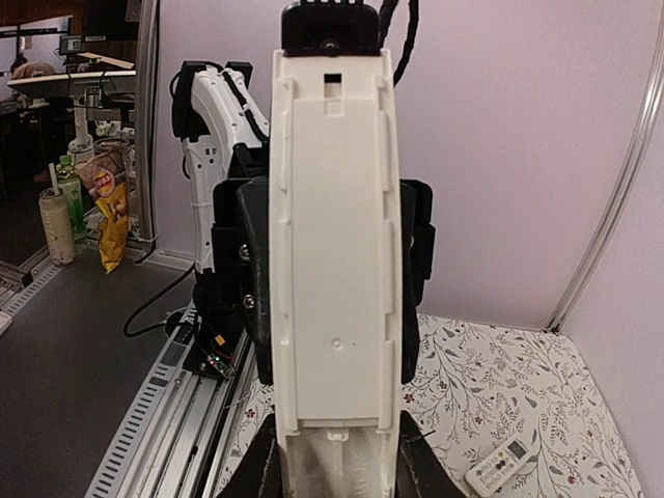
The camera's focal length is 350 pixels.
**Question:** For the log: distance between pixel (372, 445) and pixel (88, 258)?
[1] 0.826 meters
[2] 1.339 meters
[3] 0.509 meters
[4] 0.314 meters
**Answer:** [1]

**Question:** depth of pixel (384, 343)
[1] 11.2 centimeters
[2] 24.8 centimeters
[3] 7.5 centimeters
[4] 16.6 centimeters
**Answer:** [3]

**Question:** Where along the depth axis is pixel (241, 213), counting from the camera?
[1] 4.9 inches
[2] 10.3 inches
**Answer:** [1]

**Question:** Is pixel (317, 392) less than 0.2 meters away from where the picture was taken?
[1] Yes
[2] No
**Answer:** [1]

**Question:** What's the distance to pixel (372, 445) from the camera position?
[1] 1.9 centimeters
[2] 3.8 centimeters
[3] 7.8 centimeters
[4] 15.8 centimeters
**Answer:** [3]

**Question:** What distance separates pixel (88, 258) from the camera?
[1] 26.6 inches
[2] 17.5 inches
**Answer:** [1]

